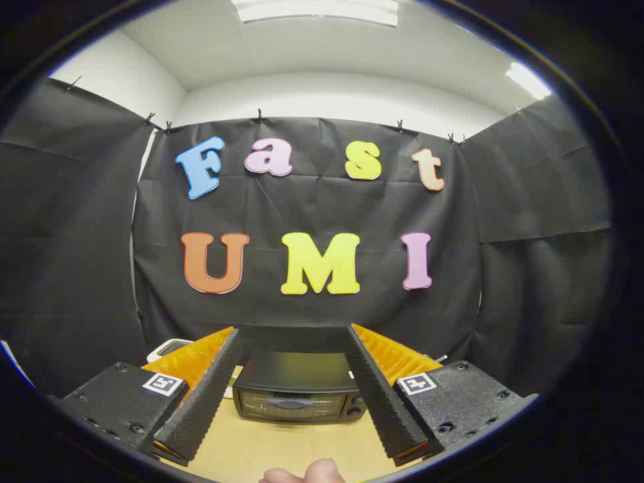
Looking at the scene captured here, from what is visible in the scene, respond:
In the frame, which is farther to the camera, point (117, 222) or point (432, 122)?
point (432, 122)

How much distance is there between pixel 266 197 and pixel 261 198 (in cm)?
2.2

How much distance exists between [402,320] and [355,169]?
0.886m

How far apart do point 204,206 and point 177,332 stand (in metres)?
0.707

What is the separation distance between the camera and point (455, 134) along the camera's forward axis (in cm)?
121.2

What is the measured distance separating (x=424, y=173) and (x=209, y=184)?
1.133m

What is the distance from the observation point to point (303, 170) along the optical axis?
3.217 feet

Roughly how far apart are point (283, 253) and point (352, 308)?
41.8 centimetres

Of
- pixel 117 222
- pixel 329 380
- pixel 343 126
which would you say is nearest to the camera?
pixel 329 380

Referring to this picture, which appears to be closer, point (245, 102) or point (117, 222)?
point (117, 222)

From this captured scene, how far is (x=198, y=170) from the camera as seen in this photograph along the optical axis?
0.878 m

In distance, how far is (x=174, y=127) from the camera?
891 millimetres

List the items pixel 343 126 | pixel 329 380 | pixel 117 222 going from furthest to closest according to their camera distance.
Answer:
pixel 343 126 > pixel 117 222 > pixel 329 380

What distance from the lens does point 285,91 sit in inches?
45.71

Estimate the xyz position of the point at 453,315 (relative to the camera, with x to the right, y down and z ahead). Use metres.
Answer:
(0.736, 0.449, 0.944)

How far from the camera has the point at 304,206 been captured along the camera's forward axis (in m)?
0.958

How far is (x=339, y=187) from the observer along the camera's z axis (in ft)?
3.266

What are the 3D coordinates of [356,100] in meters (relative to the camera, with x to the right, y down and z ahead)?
(0.287, -1.139, 1.190)

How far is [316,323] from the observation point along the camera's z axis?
0.883 metres

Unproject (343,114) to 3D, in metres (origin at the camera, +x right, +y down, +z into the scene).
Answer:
(0.168, -0.918, 1.133)

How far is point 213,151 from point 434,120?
1.574 meters

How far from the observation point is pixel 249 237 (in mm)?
900

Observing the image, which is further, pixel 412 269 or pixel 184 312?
pixel 412 269
